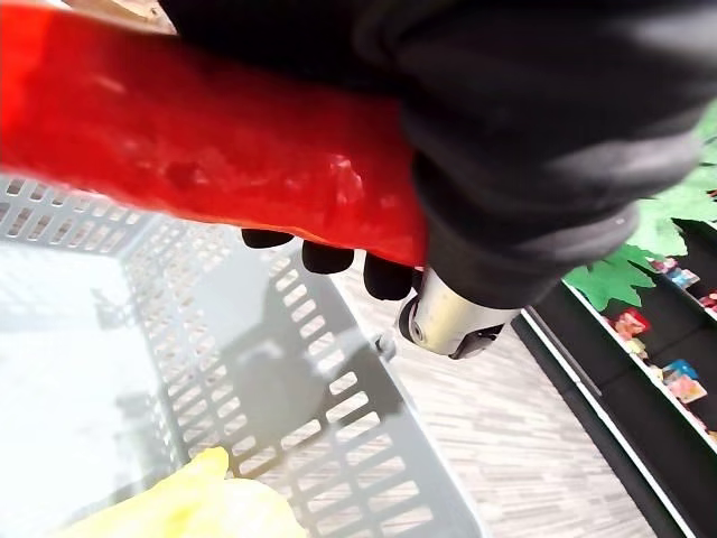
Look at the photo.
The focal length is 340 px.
camera to the point at <391, 147> distance pls
approximately 87 millimetres
Range to the point at <524, 279>?
approximately 76 millimetres
Is it the point at <72, 258> or the point at <380, 224> that's closer to the camera?
the point at <380, 224>
How far are the point at <72, 258> and the point at <391, 147> from each other?
approximately 349 millimetres
